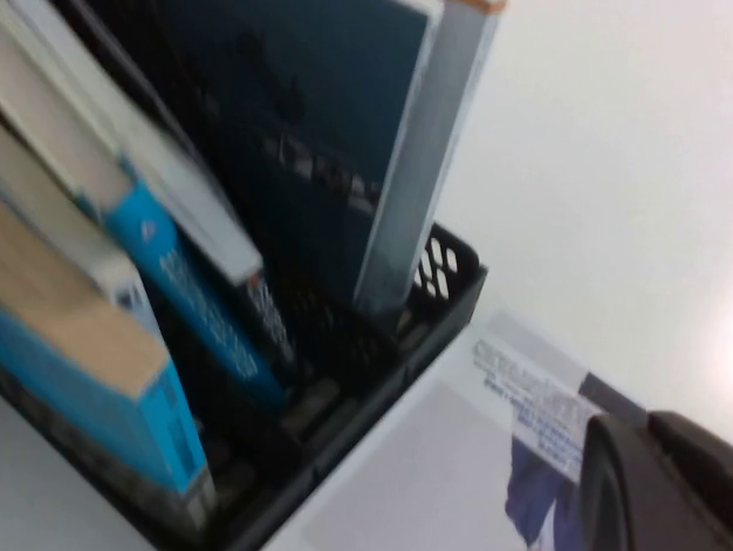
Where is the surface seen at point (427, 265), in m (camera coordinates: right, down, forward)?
(0.044, -0.007, 0.497)

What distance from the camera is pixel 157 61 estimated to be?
1.208ft

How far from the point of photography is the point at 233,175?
16.98 inches

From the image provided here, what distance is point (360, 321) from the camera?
0.420 m

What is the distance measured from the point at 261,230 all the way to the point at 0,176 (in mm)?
196

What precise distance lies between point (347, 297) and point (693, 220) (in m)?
0.314

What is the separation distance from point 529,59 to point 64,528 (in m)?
0.561

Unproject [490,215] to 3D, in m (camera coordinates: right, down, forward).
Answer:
(0.103, -0.050, 0.583)

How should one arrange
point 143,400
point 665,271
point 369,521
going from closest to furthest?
point 143,400 → point 369,521 → point 665,271

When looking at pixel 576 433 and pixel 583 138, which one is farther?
pixel 583 138

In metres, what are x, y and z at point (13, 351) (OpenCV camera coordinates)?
(-0.148, 0.032, 0.296)

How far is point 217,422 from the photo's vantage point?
0.439 meters

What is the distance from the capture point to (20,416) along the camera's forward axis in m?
0.463

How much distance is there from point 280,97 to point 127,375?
0.179 metres

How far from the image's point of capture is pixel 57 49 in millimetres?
285

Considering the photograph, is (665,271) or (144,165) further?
(665,271)

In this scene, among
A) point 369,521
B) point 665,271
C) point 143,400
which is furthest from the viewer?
point 665,271

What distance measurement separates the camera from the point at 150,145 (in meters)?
0.270

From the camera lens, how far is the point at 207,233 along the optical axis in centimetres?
26.4

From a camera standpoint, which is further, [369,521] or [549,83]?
[549,83]

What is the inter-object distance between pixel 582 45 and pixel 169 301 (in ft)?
1.821

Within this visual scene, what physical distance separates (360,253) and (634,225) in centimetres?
27.9

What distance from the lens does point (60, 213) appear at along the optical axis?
0.833 ft
